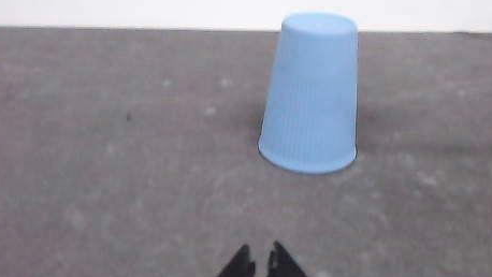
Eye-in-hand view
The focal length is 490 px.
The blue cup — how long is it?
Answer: In real life, the blue cup is about 12.4 cm long.
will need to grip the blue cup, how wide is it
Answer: The estimated width of the blue cup is 6.9 cm.
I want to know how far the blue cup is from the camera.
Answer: Measured from the camera, the blue cup is 37.4 cm away.
